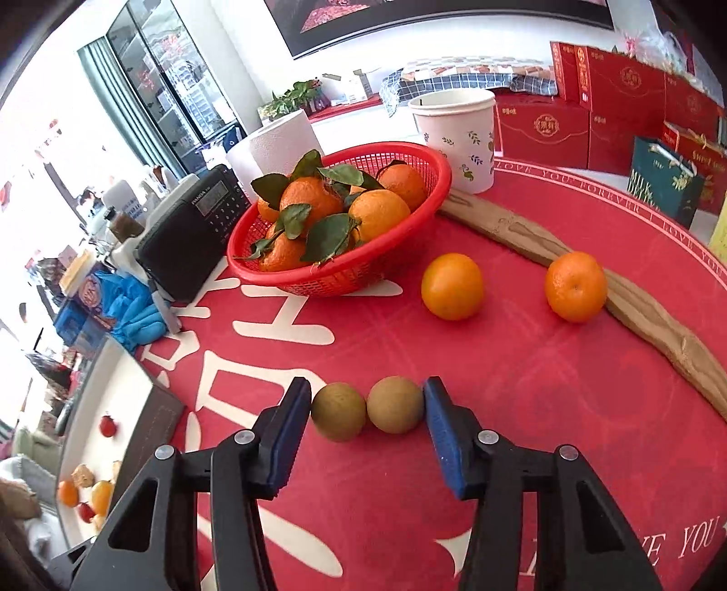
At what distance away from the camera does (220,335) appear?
20.8cm

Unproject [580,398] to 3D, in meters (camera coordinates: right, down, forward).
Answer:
(0.100, 0.040, 0.098)

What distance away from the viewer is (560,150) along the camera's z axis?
0.780 m

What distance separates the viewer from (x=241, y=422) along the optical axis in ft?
0.497

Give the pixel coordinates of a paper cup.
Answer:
[455, 137]

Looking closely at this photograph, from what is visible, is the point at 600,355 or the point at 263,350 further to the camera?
the point at 263,350

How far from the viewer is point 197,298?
10.20 inches

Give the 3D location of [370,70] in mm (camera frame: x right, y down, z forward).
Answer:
(27, -1335, 1133)

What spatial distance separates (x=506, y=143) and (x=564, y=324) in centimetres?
111.3

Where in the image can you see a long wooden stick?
(659, 314)

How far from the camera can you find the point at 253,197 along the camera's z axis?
276mm

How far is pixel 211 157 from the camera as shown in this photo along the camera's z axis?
1472 mm

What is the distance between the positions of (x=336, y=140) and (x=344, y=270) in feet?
5.106

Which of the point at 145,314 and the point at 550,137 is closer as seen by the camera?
the point at 145,314

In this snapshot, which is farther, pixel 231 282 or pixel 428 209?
pixel 231 282

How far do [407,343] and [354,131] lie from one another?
1.508 meters

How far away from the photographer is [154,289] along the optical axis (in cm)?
20.2

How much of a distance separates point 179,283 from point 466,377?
0.271 meters

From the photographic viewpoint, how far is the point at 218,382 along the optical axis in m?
0.178
